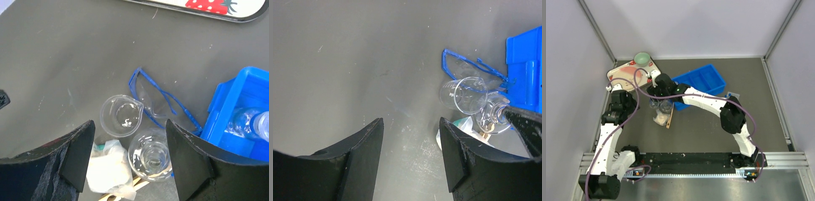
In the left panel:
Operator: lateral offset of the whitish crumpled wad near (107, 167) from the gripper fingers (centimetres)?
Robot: left: 3.7
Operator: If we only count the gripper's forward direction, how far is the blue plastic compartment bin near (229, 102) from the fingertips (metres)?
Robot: 0.044
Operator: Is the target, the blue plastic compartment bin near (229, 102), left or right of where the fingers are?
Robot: right
